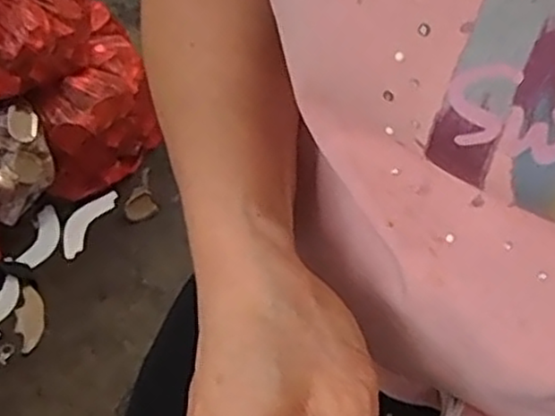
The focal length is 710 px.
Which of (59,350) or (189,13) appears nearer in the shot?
(189,13)

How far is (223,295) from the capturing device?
0.23 m

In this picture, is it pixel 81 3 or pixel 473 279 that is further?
pixel 81 3

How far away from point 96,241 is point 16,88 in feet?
0.89

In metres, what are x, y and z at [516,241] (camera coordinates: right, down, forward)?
(0.080, 0.011, 0.239)

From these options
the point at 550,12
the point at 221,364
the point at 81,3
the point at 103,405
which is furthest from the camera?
the point at 81,3

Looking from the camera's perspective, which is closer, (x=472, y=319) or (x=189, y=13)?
(x=472, y=319)

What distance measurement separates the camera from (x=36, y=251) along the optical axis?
3.679 ft

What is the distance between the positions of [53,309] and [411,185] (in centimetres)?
91.4

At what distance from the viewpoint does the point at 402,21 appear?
0.20 m

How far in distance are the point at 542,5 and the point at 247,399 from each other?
136mm

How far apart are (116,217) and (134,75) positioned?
23.8 cm

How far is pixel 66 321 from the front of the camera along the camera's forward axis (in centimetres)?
105.5

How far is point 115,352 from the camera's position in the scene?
3.400 ft

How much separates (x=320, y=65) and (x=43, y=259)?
97.2 centimetres

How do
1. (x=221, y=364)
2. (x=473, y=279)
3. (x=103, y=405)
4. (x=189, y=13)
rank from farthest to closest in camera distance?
(x=103, y=405) → (x=189, y=13) → (x=473, y=279) → (x=221, y=364)

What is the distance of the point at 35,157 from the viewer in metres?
1.03

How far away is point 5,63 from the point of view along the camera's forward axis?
38.85 inches

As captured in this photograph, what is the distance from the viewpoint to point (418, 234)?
0.810 ft

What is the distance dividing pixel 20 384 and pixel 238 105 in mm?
855

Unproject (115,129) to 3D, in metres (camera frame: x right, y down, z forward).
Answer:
(-0.259, -0.125, 1.121)

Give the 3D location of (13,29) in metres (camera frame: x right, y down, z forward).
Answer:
(-0.376, -0.254, 0.998)

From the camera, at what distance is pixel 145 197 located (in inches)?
45.10
